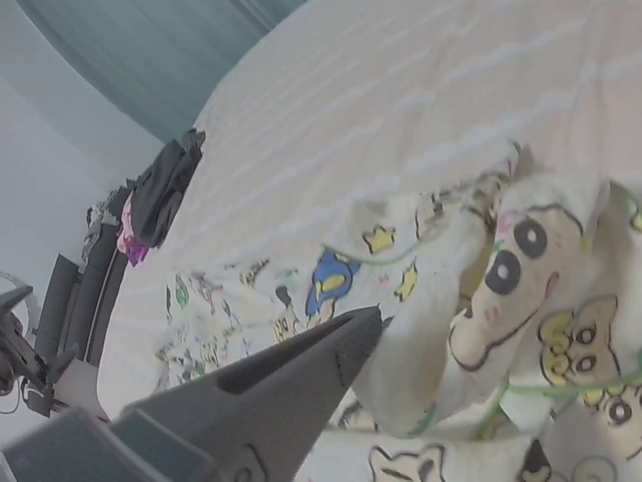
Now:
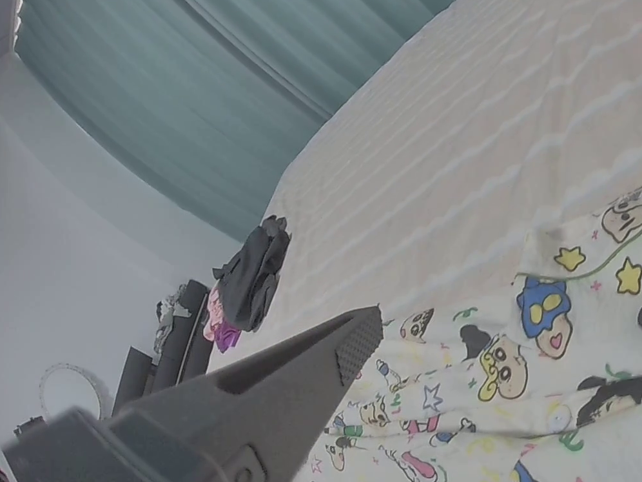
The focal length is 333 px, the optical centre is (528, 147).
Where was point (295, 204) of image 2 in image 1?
[216, 118]
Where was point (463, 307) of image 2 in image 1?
[290, 265]
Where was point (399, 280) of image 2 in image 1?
[260, 221]
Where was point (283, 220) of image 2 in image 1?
[201, 135]
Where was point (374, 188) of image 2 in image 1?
[273, 115]
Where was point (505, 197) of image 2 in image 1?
[359, 151]
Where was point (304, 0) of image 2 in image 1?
out of view
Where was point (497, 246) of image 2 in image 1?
[336, 205]
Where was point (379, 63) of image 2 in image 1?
out of view
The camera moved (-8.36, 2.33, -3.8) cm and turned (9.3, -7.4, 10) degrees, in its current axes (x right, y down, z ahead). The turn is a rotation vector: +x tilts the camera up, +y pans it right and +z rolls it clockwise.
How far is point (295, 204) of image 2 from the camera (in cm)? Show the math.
Same point in image 1: (216, 118)
Lens distortion: too large to triangulate
Estimated depth ~ 91.0 cm
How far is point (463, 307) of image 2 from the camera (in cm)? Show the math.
Same point in image 1: (290, 265)
Lens distortion: too large to triangulate
Estimated depth ~ 25.9 cm
